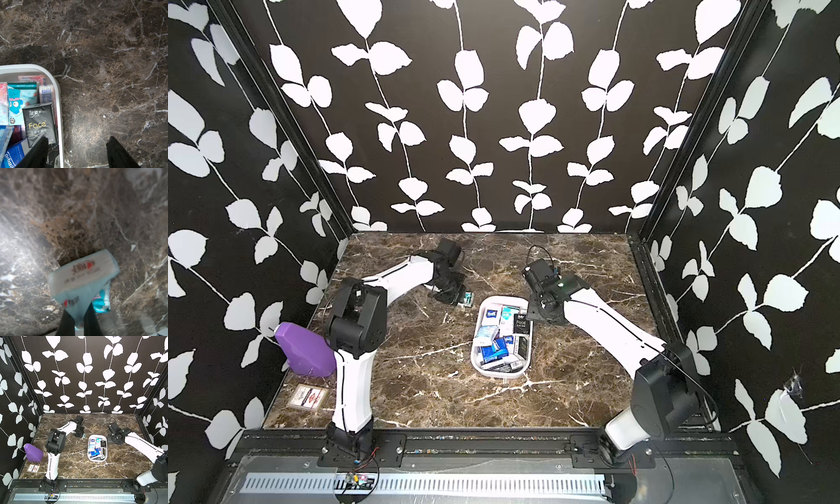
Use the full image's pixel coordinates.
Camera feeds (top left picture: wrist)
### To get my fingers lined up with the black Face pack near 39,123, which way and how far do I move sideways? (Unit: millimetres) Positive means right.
-60

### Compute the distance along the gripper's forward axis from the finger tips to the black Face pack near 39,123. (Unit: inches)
1.8

